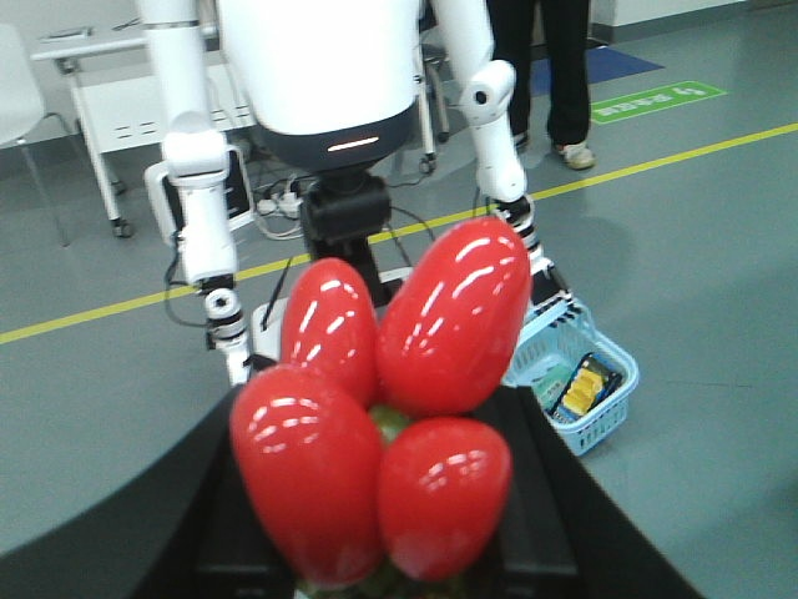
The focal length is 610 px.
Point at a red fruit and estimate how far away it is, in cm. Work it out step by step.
Position in the image: (306, 443)
Edge pixels: (248, 496), (380, 452)
Apparent size = sqrt((380 - 248)^2 + (496 - 452)^2) = 139 px
Real size: about 2.0 cm
Distance = focal length * real size / apparent size = 610 * 2.0 / 139 = 8.8 cm
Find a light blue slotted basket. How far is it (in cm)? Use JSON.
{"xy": [550, 343], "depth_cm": 138.4}
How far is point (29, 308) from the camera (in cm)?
232.4
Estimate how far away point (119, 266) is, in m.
2.523
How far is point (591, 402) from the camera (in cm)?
137.1
